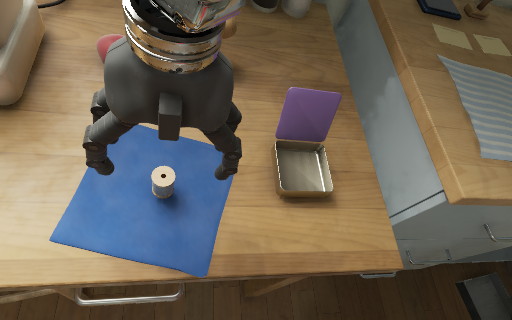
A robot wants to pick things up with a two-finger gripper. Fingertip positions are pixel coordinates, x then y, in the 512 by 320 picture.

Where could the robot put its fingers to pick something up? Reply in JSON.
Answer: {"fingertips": [[143, 185], [181, 185]]}

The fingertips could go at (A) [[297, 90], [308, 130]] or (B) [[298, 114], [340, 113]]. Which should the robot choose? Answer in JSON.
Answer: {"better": "A", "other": "slips"}

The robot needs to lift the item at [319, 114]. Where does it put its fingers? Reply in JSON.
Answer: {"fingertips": [[309, 158], [332, 157]]}

